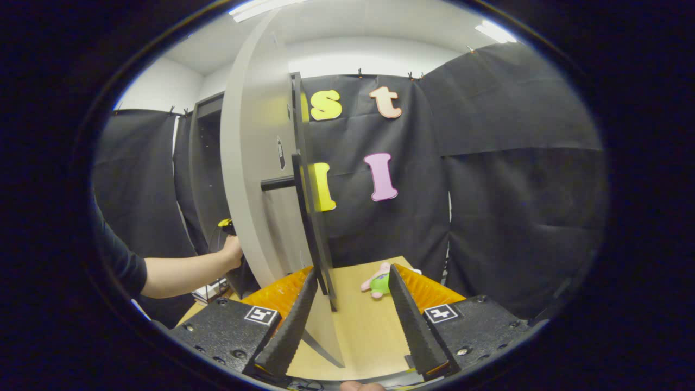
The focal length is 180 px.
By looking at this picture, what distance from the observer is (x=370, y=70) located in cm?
80.6

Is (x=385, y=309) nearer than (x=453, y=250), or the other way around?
(x=385, y=309)

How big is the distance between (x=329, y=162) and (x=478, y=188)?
0.789 m

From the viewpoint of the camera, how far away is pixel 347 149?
89.1cm

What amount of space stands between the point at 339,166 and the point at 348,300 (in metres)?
0.724

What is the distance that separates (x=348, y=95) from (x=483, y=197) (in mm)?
956

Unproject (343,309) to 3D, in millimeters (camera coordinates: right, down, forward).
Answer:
(-18, 465, 531)

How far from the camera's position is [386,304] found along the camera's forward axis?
519 mm

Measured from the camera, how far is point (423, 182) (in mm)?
915

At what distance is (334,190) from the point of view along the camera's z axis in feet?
3.016

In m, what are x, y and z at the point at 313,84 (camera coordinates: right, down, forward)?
(-0.214, -0.791, 0.818)

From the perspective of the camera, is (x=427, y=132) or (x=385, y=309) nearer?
(x=385, y=309)

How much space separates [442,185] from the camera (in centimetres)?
91.1

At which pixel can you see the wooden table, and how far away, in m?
[364, 326], 0.423 m

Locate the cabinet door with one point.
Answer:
(255, 179)

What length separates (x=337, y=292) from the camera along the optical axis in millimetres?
646

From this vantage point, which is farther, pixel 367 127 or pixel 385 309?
pixel 367 127

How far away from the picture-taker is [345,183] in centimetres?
91.5

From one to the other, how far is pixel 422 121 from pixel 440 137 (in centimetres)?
14.7
